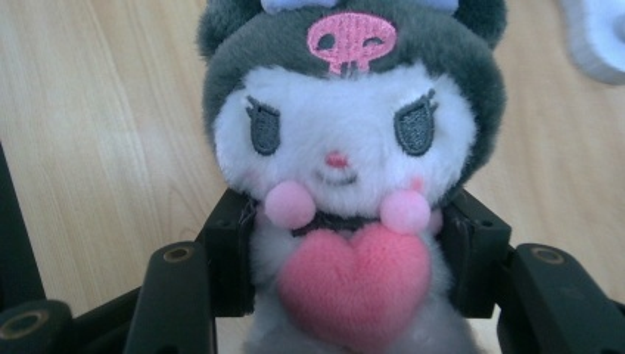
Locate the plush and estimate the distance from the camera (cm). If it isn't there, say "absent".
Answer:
(342, 170), 7 centimeters
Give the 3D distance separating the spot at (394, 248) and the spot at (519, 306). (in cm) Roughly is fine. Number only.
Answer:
3
